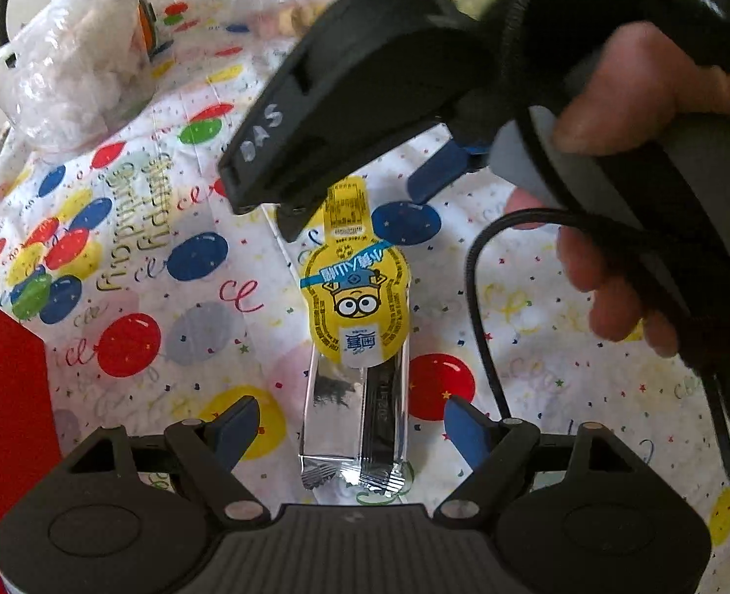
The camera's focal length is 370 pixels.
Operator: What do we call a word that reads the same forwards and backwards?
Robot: A word that reads the same both ways is called a palindrome.
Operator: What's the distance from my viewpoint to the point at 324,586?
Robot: The point at 324,586 sits about 4.1 centimeters away.
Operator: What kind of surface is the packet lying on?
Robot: A white patterned tablecloth
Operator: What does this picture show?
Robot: A gripper's dark jaws sit near a shiny packet with a yellow cartoon label on a festive cloth, while a hand holds a black device above it.
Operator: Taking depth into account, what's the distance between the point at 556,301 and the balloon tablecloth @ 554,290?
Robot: About 0.8 centimeters.
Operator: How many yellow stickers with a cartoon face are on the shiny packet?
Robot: One sticker
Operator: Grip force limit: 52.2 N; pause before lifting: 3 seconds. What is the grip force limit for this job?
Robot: The grip force limit is 52.2 N.
